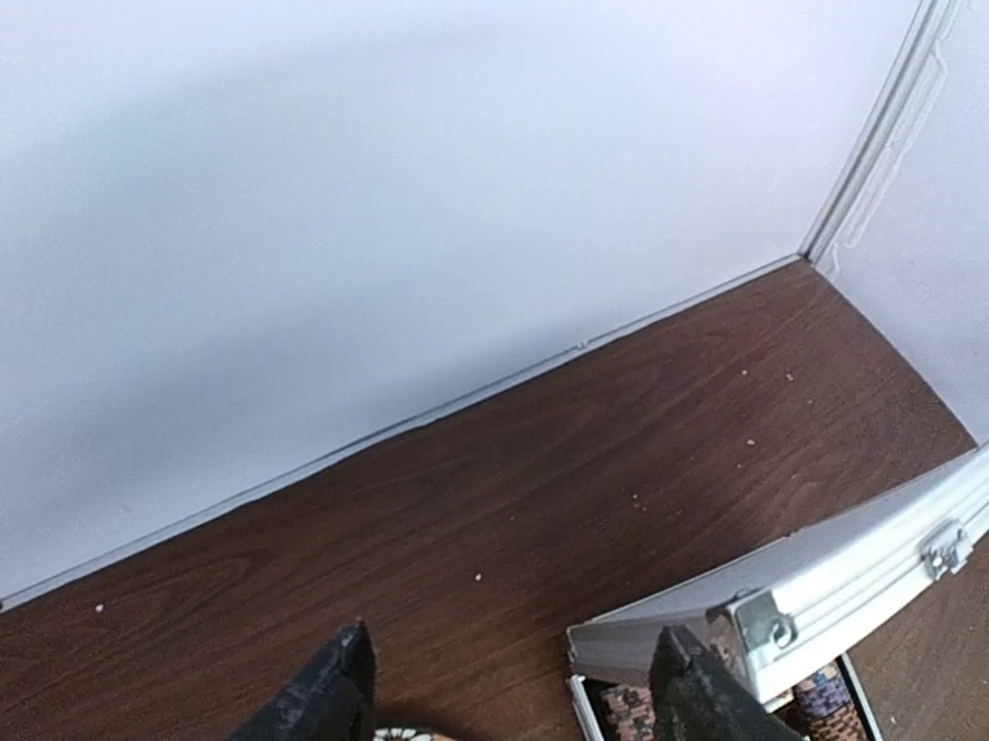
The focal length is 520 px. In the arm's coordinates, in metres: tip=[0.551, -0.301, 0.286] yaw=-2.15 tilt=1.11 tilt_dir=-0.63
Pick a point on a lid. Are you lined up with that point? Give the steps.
Lid: at (781, 610)
Going straight down, the gripper lands at: (474, 715)
Error right in the image ≈ 0.081 m
Error up in the image ≈ 0.013 m
Image right, in the arm's axes = (cos(yaw), sin(yaw)) = (cos(-2.15), sin(-2.15)) = (-0.547, -0.837)
Image up, in the arm's axes = (-sin(yaw), cos(yaw)) = (0.837, -0.547)
Move = error right × image right + error up × image up = 0.081 × (-0.547, -0.837) + 0.013 × (0.837, -0.547) = (-0.033, -0.075) m
Target = tip + move = (0.551, -0.301) + (-0.033, -0.075) = (0.518, -0.376) m
Distance to move = √((-0.033)² + (-0.075)²) = 0.082 m
Lined up (within 0.02 m)? 0.082 ≥ 0.02, so no
